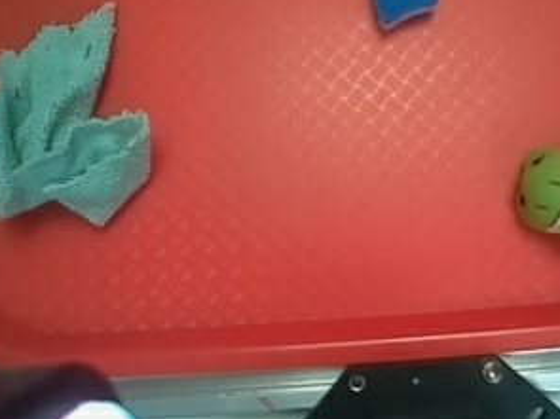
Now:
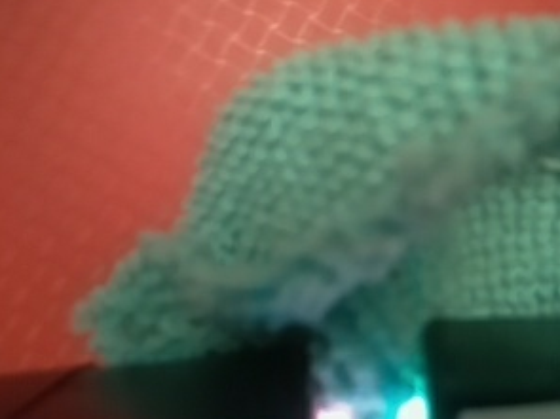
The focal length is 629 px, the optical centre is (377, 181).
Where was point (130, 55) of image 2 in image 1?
[302, 72]
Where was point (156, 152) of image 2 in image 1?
[306, 131]
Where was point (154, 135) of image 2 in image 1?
[307, 121]
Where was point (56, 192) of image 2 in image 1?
[242, 143]
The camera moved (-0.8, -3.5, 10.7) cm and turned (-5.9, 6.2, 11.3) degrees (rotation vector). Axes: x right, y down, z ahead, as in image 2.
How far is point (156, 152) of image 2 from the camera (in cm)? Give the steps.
Same point in image 1: (306, 131)
Lens distortion: small
Corrected for the turn = (306, 131) rotated by (5.9, -6.2, -11.3) degrees = (220, 86)
Parallax in y = 86 - 152 = -66 px
Pixels from centre = 86 - 181 = -95 px
Depth = (focal length × move down - pixels from centre × move ahead) / parallax = (629 × (-3.5) - (-95) × 10.7) / (-66) = (-2201.5 - (-1016.5)) / (-66) = -1185 / (-66) = 18.0 cm
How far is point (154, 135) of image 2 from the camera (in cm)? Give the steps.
Same point in image 1: (307, 121)
Lens distortion: small
Corrected for the turn = (307, 121) rotated by (5.9, -6.2, -11.3) degrees = (218, 76)
Parallax in x = 218 - 154 = 64 px
Pixels from centre = 218 - 377 = -159 px
Depth = (focal length × move right - pixels from centre × move ahead) / parallax = (629 × (-0.8) - (-159) × 10.7) / 64 = (-503.2 - (-1701.3)) / 64 = 1198.1 / 64 = 18.7 cm
